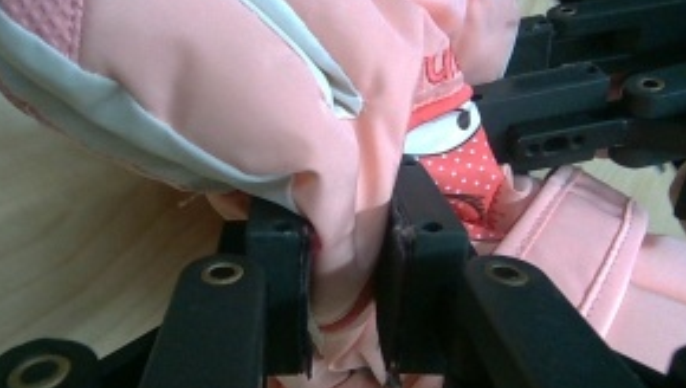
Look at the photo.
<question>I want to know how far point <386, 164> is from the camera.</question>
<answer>3.4 in</answer>
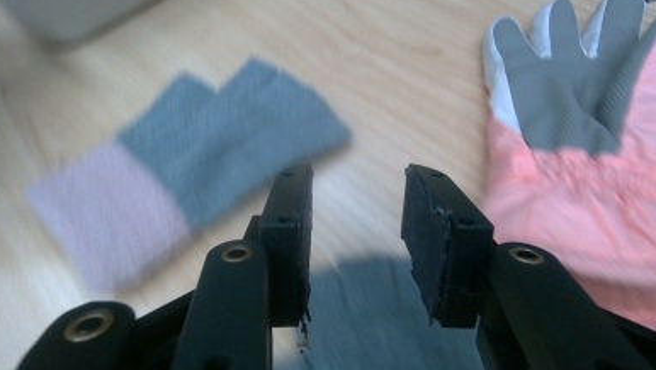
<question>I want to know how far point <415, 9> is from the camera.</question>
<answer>11.0 in</answer>
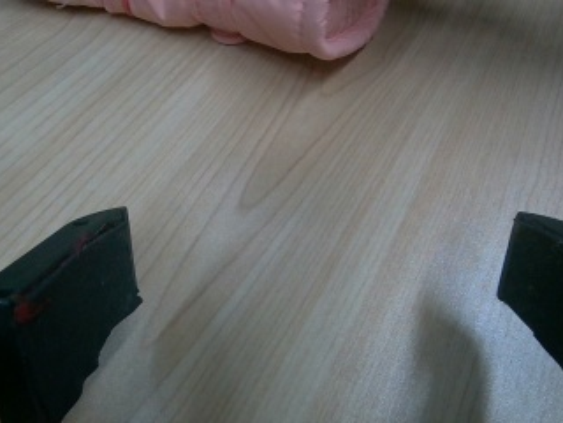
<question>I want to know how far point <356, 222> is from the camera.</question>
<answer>4.8 in</answer>
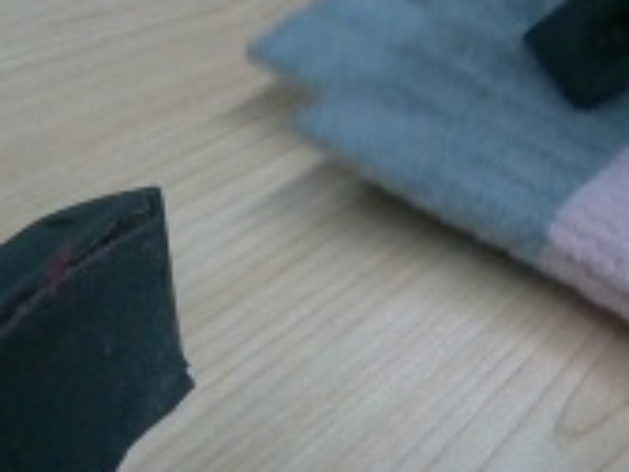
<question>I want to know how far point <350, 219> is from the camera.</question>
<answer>7.9 in</answer>
